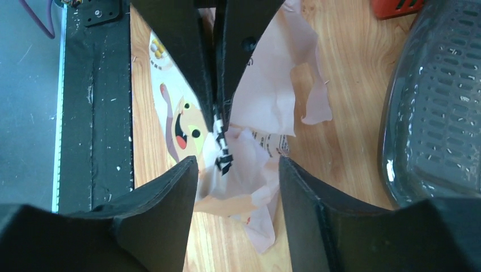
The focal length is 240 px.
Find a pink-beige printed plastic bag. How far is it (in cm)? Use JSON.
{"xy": [237, 195], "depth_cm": 15.4}
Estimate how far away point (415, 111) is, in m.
0.210
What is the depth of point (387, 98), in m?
0.233
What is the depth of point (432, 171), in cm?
19.5
